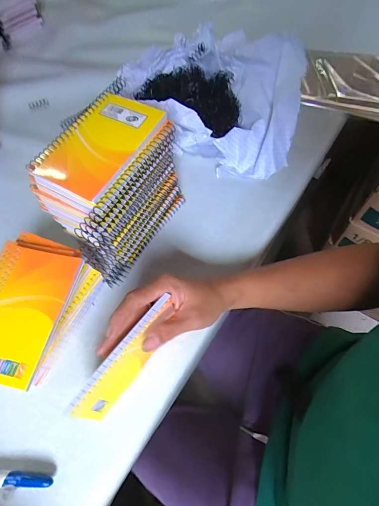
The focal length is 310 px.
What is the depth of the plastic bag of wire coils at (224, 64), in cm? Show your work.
Endpoints: (119, 74), (305, 74)
Real span: about 27.4 cm
Span in pixels = 305 - 119 = 186 px
Distance from the camera = focal length * real span / span in pixels = 310 * 27.4 / 186 = 45.7 cm
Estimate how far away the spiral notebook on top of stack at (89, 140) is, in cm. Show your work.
Endpoints: (29, 170), (165, 114)
Real span: about 14.9 cm
Span in pixels = sqrt((165 - 29)^2 + (170 - 114)^2) = 147 px
Distance from the camera = focal length * real span / span in pixels = 310 * 14.9 / 147 = 31.4 cm
